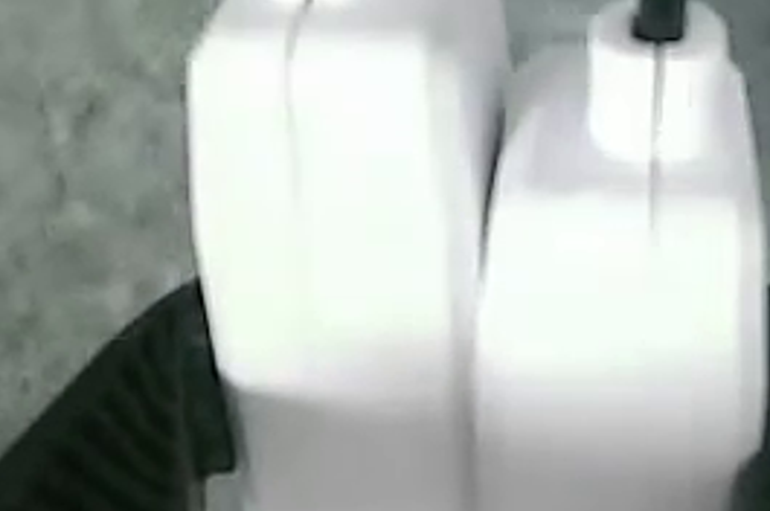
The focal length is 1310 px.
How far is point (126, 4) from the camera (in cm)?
20.1
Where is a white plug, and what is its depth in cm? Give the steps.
Position in the image: (347, 65)
Endpoints: (193, 207), (483, 207)
Size in the image = 483 - 193 = 290 px
Real size ≈ 2.4 cm
Distance from the camera = focal length · real size / size in the image = 1310 · 2.4 / 290 = 10.8 cm
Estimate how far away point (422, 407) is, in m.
0.11
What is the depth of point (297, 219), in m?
0.11
